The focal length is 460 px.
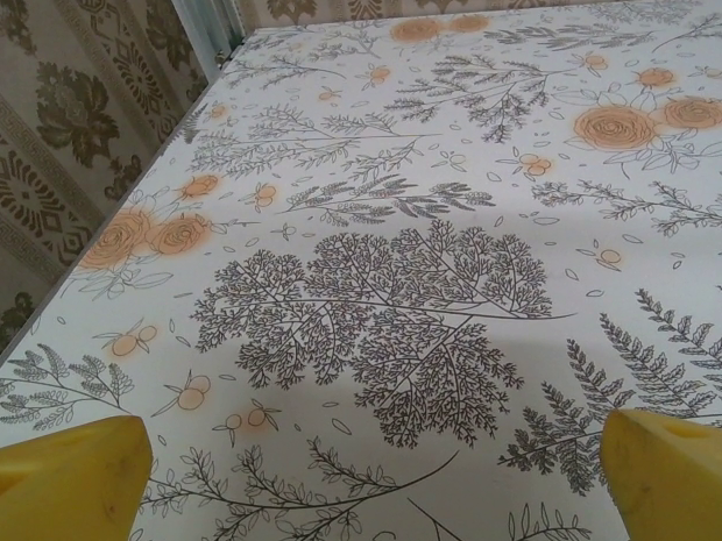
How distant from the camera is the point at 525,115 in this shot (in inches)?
10.32

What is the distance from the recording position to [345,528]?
0.14 meters

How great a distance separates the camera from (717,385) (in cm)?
15.1

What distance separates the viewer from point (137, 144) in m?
0.38

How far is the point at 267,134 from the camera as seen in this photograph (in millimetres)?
295

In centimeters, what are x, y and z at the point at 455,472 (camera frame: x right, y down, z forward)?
(3.1, 6.7, 14.9)

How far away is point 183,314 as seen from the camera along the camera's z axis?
0.21 metres

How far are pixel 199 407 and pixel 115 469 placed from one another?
9.9 centimetres

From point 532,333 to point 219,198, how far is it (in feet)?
0.60

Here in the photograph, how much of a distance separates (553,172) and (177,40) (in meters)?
0.37

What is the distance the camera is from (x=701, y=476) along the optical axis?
0.07 m

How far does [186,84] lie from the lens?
433 millimetres

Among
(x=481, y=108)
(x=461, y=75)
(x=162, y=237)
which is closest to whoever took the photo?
(x=162, y=237)

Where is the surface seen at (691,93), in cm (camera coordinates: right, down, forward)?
(18.5, -9.9, 25.0)

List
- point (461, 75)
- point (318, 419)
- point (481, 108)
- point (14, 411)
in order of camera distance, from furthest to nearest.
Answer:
point (461, 75), point (481, 108), point (14, 411), point (318, 419)

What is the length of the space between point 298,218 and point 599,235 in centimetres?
14.4

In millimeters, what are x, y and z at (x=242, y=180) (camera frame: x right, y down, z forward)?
(-70, -53, 268)

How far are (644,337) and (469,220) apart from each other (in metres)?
0.09

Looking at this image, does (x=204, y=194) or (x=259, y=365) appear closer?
(x=259, y=365)

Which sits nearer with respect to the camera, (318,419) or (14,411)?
(318,419)

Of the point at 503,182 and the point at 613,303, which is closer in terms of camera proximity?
the point at 613,303

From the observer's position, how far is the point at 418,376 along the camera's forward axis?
0.565 feet

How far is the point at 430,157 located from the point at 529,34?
15.0 centimetres
